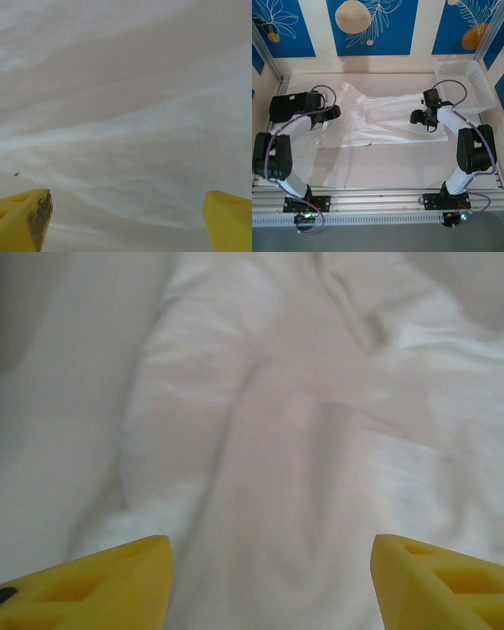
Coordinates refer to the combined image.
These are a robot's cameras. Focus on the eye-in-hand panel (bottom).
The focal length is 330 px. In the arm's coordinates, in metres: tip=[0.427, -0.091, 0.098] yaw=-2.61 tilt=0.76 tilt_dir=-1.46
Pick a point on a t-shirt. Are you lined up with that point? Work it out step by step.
T-shirt: at (283, 414)
Spot straight below the gripper: (216, 532)
Offset right in the image ≈ 0.037 m
Offset up in the image ≈ 0.064 m
Image right, in the arm's axes = (cos(yaw), sin(yaw)) = (cos(-2.61), sin(-2.61)) = (-0.862, -0.507)
Image up, in the arm's axes = (-sin(yaw), cos(yaw)) = (0.507, -0.862)
Move = offset right × image right + offset up × image up = 0.037 × (-0.862, -0.507) + 0.064 × (0.507, -0.862) = (0.001, -0.074) m
Goal = tip + move = (0.427, -0.091) + (0.001, -0.074) = (0.428, -0.165) m
Distance to move = √(0.001² + (-0.074)²) = 0.074 m
Lined up (within 0.02 m)? 0.074 ≥ 0.02, so no
